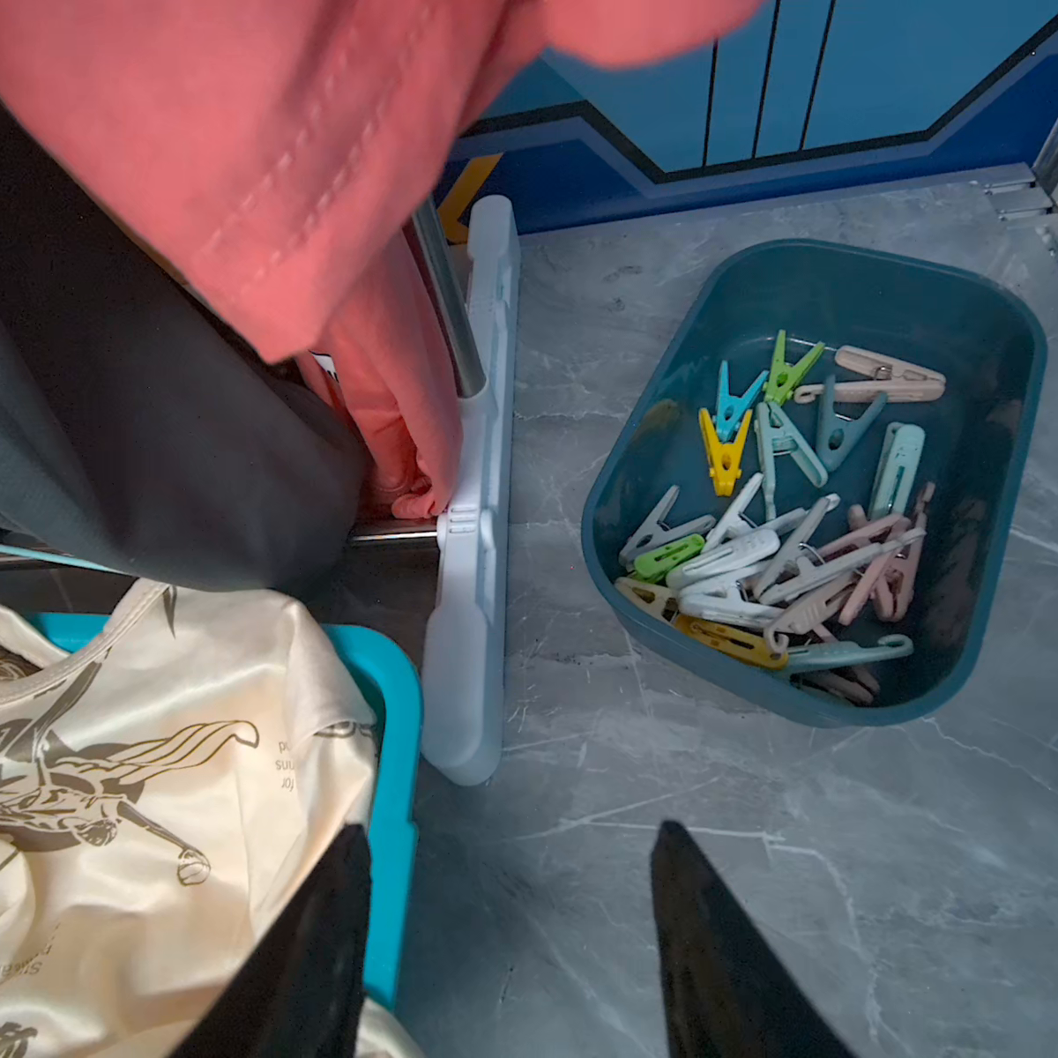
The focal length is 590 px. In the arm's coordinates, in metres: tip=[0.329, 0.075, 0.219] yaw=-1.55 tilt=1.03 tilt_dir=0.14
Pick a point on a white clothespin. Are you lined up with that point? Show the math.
White clothespin: pixel (654, 534)
Spot straight below the gripper: (598, 895)
Error right in the image ≈ 0.042 m
Error up in the image ≈ 0.160 m
Image right, in the arm's axes = (cos(yaw), sin(yaw)) = (cos(-1.55), sin(-1.55)) = (0.021, -1.000)
Image up, in the arm's axes = (-sin(yaw), cos(yaw)) = (1.000, 0.021)
Move = error right × image right + error up × image up = 0.042 × (0.021, -1.000) + 0.160 × (1.000, 0.021) = (0.161, -0.039) m
New position = tip + move = (0.329, 0.075) + (0.161, -0.039) = (0.490, 0.036) m
Distance to move = √(0.161² + (-0.039)²) = 0.166 m
Lined up (within 0.02 m)? 0.166 ≥ 0.02, so no
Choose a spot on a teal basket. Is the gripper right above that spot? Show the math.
Teal basket: pixel (383, 674)
Spot straight below the gripper: (598, 895)
Error right in the image ≈ -0.070 m
Error up in the image ≈ 0.063 m
Image right, in the arm's axes = (cos(yaw), sin(yaw)) = (cos(-1.55), sin(-1.55)) = (0.021, -1.000)
Image up, in the arm's axes = (-sin(yaw), cos(yaw)) = (1.000, 0.021)
Move = error right × image right + error up × image up = -0.070 × (0.021, -1.000) + 0.063 × (1.000, 0.021) = (0.062, 0.071) m
New position = tip + move = (0.329, 0.075) + (0.062, 0.071) = (0.391, 0.146) m
Distance to move = √(0.062² + 0.071²) = 0.094 m
Lined up (within 0.02 m)? 0.094 ≥ 0.02, so no
